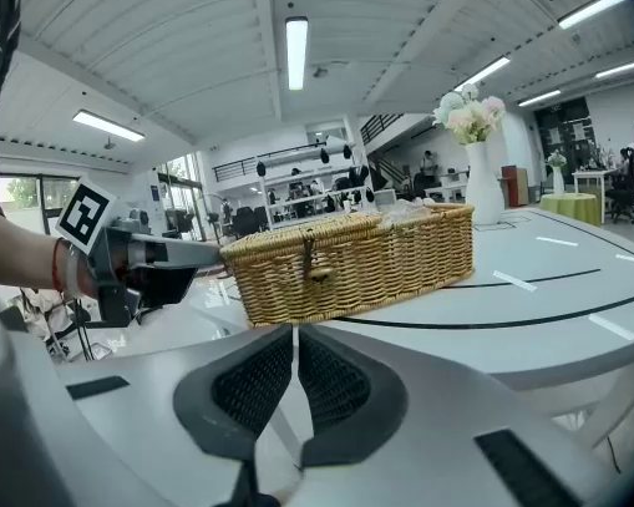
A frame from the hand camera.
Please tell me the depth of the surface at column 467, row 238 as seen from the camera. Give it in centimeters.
21.0cm
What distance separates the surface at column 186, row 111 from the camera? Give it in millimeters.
2197mm
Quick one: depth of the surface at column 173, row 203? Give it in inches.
182.7in
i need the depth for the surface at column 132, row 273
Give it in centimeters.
16.1cm
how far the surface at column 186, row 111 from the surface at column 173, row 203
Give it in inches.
134.0in
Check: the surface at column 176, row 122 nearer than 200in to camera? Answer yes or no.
yes
